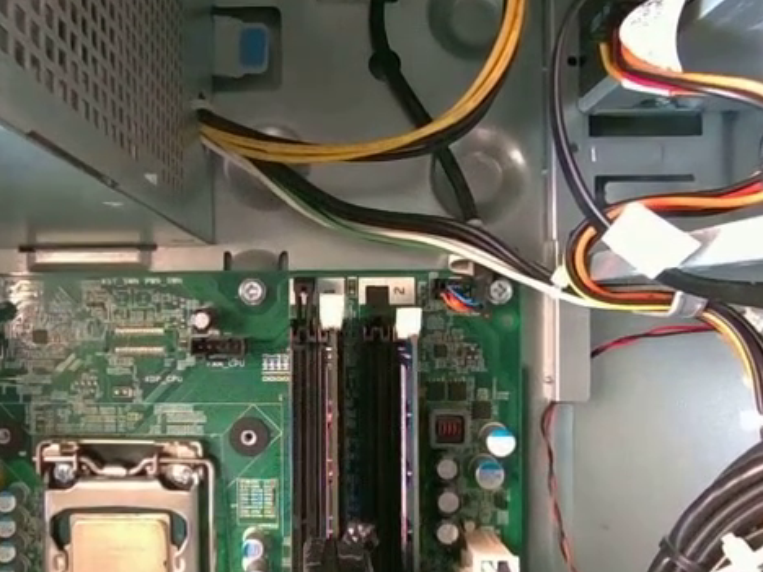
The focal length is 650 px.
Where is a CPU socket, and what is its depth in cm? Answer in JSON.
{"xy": [127, 506], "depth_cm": 18.8}
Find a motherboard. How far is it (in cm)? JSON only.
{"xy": [38, 465], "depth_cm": 19.0}
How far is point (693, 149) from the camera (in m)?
0.190
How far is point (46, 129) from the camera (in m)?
0.083
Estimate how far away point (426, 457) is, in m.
0.181
